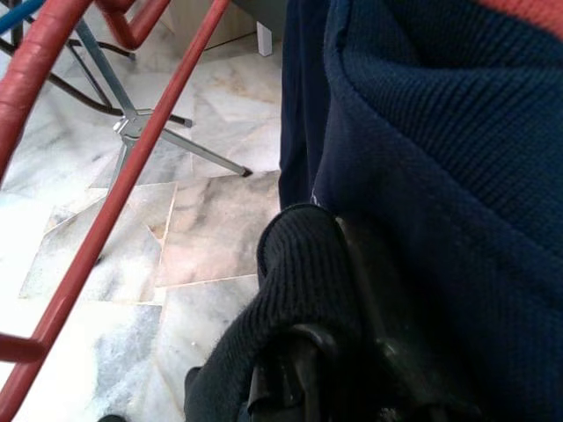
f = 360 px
What's the extra depth of pixel (178, 195) beyond pixel (151, 358), in inches? Use a full sentence.
The front-to-back separation from pixel (151, 358) back to pixel (178, 195) is 9.3 inches.
Quick one: depth of pixel (531, 57), in inches? Use a full sentence.
The camera sees pixel (531, 57) at a depth of 2.1 inches.
i need the depth for pixel (500, 142)
In inches, please. Use a full sentence.
In camera coordinates, pixel (500, 142) has a depth of 2.1 inches.
Out of pixel (244, 213) and pixel (318, 257), which is closer in? Use a full sentence.
Between pixel (244, 213) and pixel (318, 257), the one that comes first in depth is pixel (318, 257).
Pixel (216, 278) is how far from the camera, in inches? Use a full sentence.
By my estimate, pixel (216, 278) is 32.1 inches from the camera.
Measure the straight-line distance from pixel (151, 358) to pixel (216, 278). In inches, please. Use a full sentence.
The real-world distance between pixel (151, 358) and pixel (216, 278) is approximately 8.2 inches.
In three-dimensional space, how far apart are pixel (318, 257) and pixel (500, 142), in inches? Use a full sentence.
The actual distance between pixel (318, 257) and pixel (500, 142) is close to 1.3 inches.
